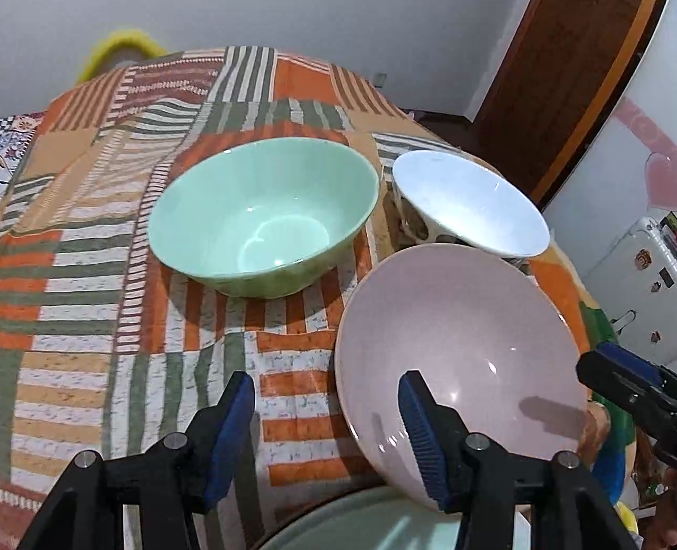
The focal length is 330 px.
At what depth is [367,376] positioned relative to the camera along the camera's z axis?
0.148m

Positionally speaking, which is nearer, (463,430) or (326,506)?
(463,430)

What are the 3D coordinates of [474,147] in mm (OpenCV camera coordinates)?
(907, -857, 1913)

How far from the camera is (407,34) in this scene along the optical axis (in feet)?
4.394

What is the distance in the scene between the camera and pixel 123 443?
0.136 m

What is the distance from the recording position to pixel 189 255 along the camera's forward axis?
184 mm

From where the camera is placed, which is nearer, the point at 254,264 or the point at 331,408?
the point at 331,408

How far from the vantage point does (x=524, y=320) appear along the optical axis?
18.5 centimetres

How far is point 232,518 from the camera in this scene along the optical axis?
0.393 ft

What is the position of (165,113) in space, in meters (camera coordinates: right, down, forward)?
(-0.239, -0.231, 0.369)

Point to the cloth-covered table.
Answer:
(90, 281)

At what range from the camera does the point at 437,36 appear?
1405 millimetres

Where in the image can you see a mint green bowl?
[265, 218]

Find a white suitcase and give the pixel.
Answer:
(656,281)

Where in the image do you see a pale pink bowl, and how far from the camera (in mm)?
(460, 345), 193 mm

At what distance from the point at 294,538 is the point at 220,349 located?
10.6 centimetres

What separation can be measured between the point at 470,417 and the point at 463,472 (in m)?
0.126

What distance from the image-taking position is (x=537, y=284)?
0.253 m

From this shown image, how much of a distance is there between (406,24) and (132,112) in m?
1.517

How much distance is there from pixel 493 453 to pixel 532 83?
7.060 ft

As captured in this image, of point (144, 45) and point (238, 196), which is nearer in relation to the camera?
point (238, 196)
